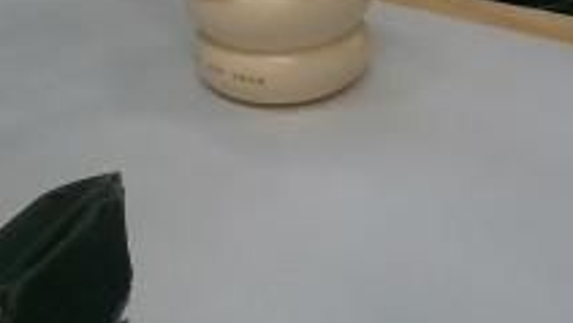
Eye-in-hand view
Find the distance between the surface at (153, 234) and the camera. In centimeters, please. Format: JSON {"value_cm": 24.8}
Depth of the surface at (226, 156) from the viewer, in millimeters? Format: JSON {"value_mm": 292}
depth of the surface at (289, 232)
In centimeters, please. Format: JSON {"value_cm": 24.4}
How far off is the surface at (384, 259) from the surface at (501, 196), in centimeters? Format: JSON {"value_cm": 6.6}
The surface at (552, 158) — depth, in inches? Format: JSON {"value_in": 10.9}
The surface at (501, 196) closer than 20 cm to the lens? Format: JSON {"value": false}
